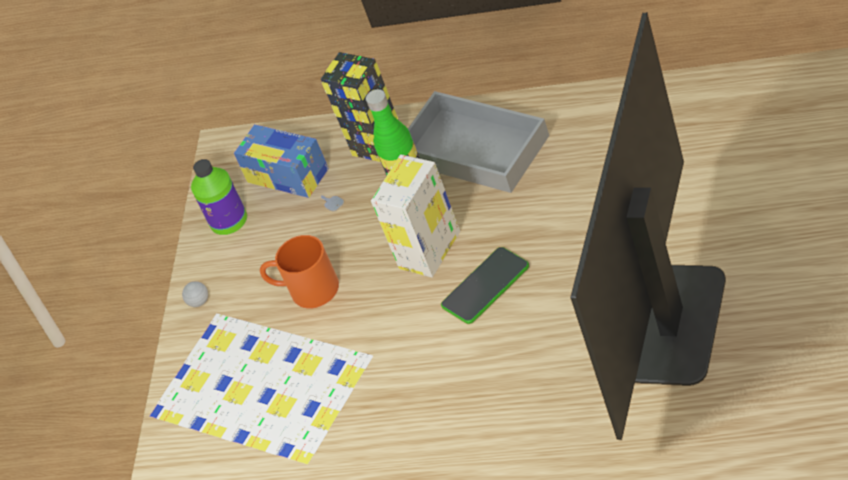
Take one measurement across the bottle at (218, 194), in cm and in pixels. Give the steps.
Actual span ≈ 6.3 cm
Opposite edges: (199, 204), (234, 187)
Span in pixels = √((234 − 199)² + (204 − 187)²) = 39 px
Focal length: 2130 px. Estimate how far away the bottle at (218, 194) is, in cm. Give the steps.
Depth = focal length × actual span / span in pixels = 2130 × 6.3 / 39 = 344.1 cm
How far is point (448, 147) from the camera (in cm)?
351.6
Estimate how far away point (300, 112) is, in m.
4.93
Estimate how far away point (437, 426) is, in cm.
314.9
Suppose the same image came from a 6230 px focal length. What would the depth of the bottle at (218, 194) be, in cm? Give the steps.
Depth = focal length × actual span / span in pixels = 6230 × 6.3 / 39 = 1006.4 cm
